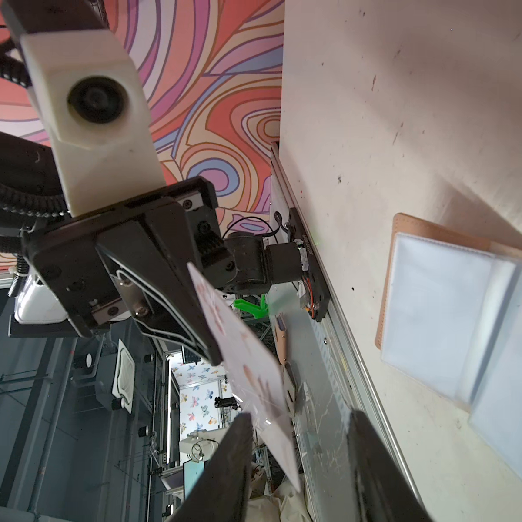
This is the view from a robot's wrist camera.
On which side, left or right, of the fingers is the white card? -> Should be left.
Camera frame question: should the TCP go up or down to point at the white card? -> In the picture, up.
